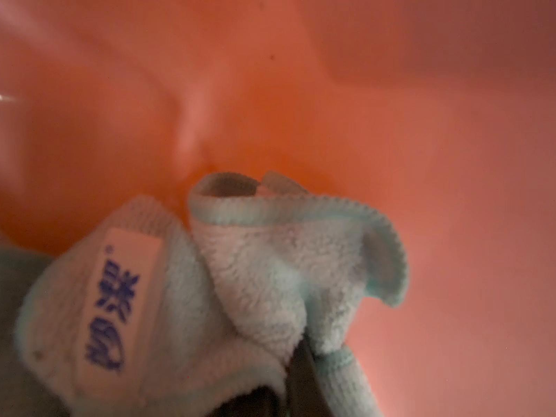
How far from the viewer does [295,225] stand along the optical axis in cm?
7.4

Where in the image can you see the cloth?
(273, 270)

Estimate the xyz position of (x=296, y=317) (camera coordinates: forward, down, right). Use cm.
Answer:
(7.2, 3.1, 0.6)

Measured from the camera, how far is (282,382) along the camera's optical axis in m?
0.064

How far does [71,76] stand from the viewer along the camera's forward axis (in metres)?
0.064

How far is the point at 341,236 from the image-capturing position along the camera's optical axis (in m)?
0.077

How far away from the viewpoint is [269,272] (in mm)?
71

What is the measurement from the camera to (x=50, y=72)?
62 millimetres

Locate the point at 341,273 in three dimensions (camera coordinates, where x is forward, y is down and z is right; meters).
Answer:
(0.078, 0.020, 0.021)

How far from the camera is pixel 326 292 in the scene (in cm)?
7.6

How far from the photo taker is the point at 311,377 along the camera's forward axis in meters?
0.064

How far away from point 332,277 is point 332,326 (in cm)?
1.5
